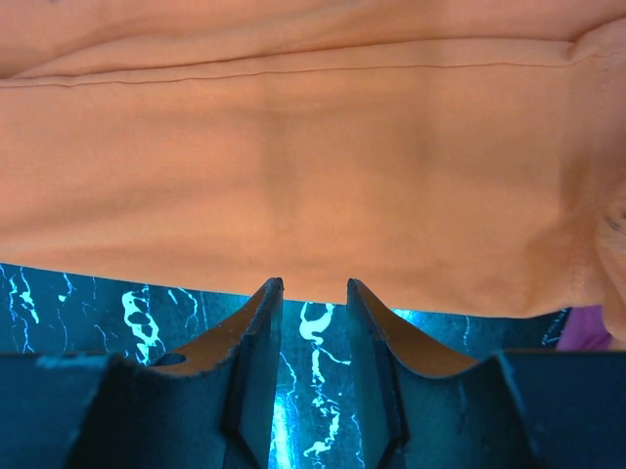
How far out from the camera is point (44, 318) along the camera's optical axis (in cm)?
28.9

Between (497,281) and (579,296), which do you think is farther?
(497,281)

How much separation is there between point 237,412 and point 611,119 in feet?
0.67

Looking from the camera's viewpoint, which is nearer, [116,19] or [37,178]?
[116,19]

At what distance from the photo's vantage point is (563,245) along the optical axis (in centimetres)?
19.3

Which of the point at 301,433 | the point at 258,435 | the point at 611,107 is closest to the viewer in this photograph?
the point at 258,435

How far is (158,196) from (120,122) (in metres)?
0.05

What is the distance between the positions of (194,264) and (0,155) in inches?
5.79

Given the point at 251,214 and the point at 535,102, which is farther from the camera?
the point at 251,214

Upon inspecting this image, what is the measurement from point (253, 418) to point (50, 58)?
24.1 cm

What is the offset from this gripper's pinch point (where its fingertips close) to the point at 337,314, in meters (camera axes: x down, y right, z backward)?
(0.029, 0.015, -0.097)

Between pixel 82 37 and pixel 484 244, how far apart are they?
25.2 centimetres

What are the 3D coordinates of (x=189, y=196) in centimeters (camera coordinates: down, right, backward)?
(-2.6, -7.9, -23.8)

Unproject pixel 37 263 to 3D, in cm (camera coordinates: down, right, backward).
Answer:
(1.8, -20.2, -27.4)

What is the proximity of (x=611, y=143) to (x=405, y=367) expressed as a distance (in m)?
0.18

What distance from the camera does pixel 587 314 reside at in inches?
8.26

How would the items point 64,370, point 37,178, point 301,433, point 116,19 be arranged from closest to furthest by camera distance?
point 64,370 < point 116,19 < point 37,178 < point 301,433

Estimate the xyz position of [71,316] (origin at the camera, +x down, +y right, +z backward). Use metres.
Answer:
(0.058, -0.184, -0.284)

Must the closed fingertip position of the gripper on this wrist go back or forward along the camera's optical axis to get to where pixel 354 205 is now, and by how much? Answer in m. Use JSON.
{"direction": "forward", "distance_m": 0.074}

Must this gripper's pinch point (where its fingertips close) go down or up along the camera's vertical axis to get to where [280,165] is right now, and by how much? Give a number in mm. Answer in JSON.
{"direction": "up", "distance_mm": 62}

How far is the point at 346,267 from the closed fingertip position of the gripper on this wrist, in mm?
88

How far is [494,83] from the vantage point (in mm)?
189

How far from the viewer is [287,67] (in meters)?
0.20

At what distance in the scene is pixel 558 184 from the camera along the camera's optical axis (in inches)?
7.55

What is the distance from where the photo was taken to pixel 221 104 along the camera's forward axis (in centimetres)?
21.6

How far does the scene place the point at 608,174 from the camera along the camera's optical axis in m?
0.18

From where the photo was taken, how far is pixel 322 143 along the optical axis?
21.5 centimetres
